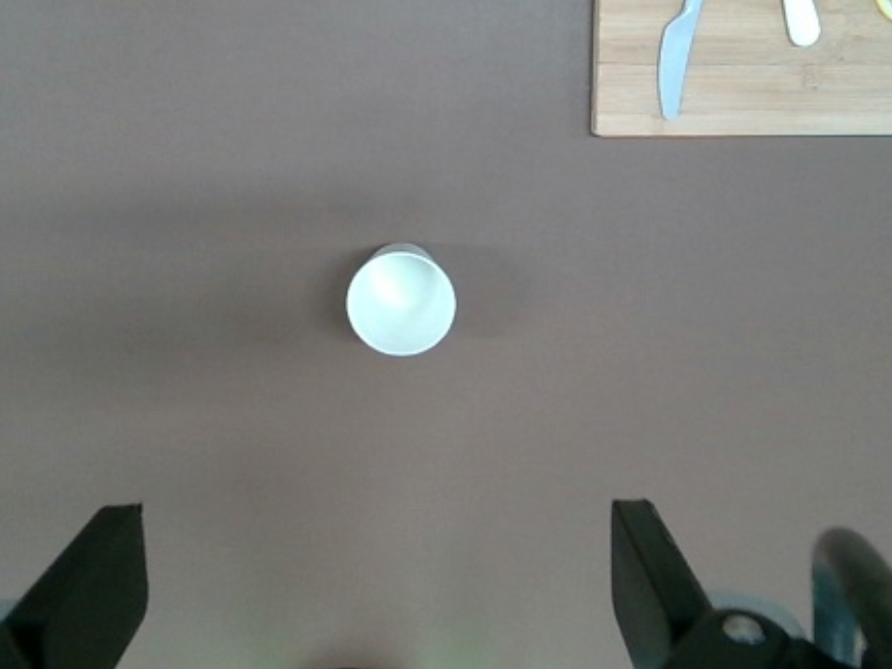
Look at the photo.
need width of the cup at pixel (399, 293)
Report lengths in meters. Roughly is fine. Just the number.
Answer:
0.08
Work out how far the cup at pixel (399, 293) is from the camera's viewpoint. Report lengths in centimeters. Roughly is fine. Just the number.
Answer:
57
